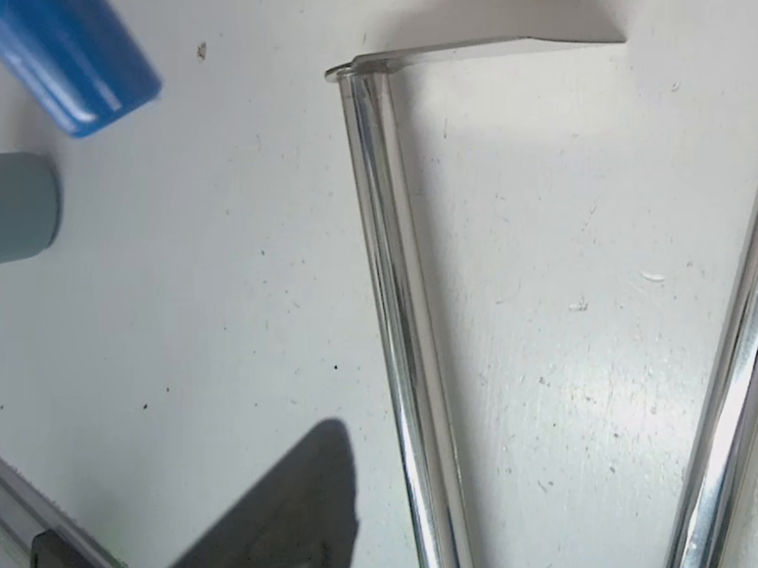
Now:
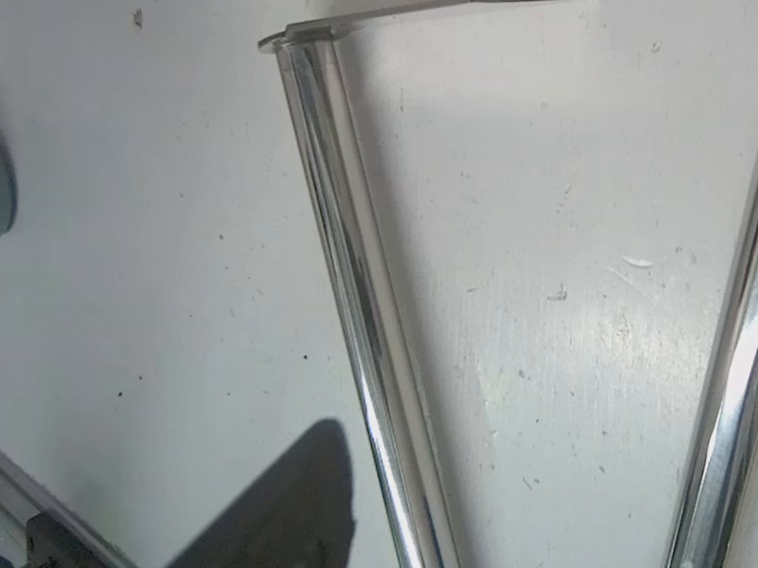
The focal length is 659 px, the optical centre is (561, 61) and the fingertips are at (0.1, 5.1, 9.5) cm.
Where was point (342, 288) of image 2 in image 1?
[381, 296]
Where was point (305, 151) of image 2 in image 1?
[357, 169]
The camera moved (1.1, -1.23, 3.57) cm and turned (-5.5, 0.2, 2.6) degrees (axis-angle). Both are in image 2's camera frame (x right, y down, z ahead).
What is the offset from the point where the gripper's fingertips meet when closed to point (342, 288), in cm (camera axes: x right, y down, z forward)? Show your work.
Same point in image 1: (381, 296)
Lens distortion: small
Corrected for the turn = (381, 296) rotated by (5.5, -0.2, -2.6) degrees = (393, 235)
Parallax in y = 235 − 288 = -53 px
Pixels from centre = 235 − 61 = 174 px
Depth = (focal length × move down − pixels from centre × move ahead) / parallax = (659 × (-1.23) − 174 × 3.57) / (-53) = (-810.57 − 621.18) / (-53) = -1431.75 / (-53) = 27.0 cm
Right of the camera ≈ -9.1 cm
Down from the camera ≈ 8.7 cm
Offset = (right, down, depth) − fingertips = (-9.1, 8.7, 27.0) − (0.1, 5.1, 9.5) = (-9.2, 3.6, 17.5) cm
Between the fingers? no
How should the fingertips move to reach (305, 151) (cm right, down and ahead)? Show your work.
Same point in image 1: (357, 169)
Lens distortion: small
Corrected for the turn = (357, 169) rotated by (5.5, -0.2, -2.6) degrees = (361, 114)
Parallax in x = 361 − 305 = 56 px
Pixels from centre = 361 − 561 = -200 px
Depth = (focal length × move right − pixels from centre × move ahead) / parallax = (659 × 1.1 − (-200) × 3.57) / 56 = (724.9 − (-714)) / 56 = 1438.9 / 56 = 25.7 cm
Right of the camera ≈ -10.1 cm
Down from the camera ≈ 3.3 cm
Offset = (right, down, depth) − fingertips = (-10.1, 3.3, 25.7) − (0.1, 5.1, 9.5) = (-10.2, -1.8, 16.2) cm
Between the fingers? no
